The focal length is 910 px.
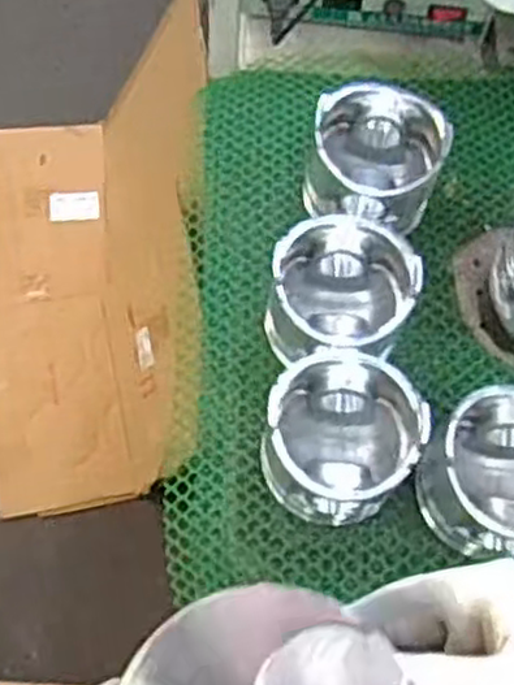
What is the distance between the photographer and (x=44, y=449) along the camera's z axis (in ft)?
4.62

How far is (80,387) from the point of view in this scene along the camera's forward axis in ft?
4.74

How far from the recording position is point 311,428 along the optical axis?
0.59 meters

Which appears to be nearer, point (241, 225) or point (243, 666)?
point (243, 666)

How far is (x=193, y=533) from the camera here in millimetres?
600

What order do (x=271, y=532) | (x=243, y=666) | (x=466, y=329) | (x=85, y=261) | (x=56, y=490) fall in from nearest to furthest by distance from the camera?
(x=243, y=666)
(x=271, y=532)
(x=466, y=329)
(x=56, y=490)
(x=85, y=261)

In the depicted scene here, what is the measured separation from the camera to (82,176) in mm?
1616

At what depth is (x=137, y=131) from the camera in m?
1.53

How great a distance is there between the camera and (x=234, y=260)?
0.67 m

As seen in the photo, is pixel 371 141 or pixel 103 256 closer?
pixel 371 141

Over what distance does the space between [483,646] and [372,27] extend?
22.79 inches

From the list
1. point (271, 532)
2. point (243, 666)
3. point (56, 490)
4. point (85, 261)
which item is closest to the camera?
point (243, 666)

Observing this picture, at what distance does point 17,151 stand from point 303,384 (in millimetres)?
1205

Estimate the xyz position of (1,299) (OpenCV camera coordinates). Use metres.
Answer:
(-0.416, -0.070, 1.481)

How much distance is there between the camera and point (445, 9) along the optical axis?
2.439ft

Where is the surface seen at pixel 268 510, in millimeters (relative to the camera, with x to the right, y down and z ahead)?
(7, 108, 597)

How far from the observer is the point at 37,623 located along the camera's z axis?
1.34 m

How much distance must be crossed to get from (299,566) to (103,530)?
2.818 feet

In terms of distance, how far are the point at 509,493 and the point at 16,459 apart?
3.167 feet

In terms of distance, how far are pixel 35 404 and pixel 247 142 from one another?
0.83 meters

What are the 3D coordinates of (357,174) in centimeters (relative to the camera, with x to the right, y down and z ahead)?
(6.9, -11.6, 62.8)

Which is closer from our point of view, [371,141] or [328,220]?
[328,220]

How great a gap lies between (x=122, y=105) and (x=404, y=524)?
1119 millimetres
